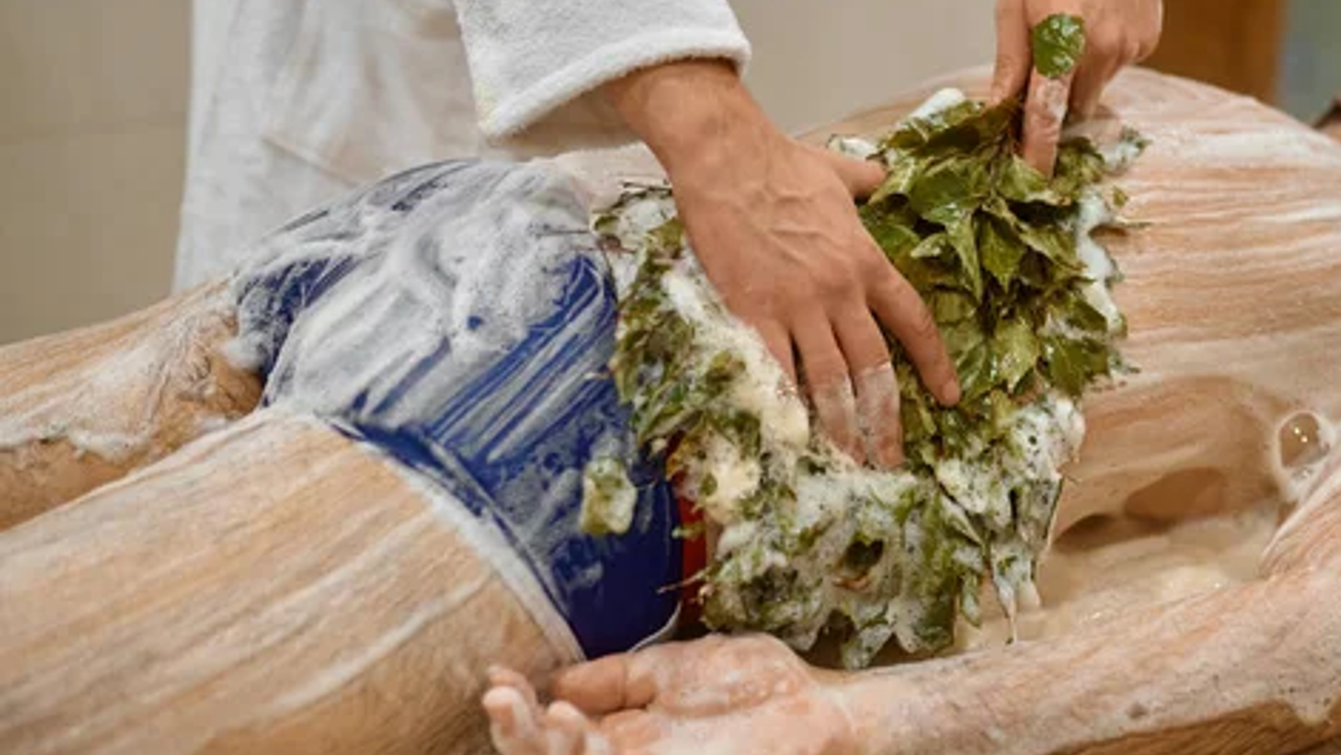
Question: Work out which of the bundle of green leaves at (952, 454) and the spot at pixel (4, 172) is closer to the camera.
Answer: The bundle of green leaves at (952, 454).

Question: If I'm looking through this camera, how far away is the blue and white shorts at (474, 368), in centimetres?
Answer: 92.7 cm.

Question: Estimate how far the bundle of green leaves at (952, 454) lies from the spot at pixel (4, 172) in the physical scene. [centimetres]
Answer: 77.0 cm.

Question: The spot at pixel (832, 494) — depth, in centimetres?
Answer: 95.9 cm.

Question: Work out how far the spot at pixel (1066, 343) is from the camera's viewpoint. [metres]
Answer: 1.028 m.

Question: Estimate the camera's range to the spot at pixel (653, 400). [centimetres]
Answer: 94.0 cm.

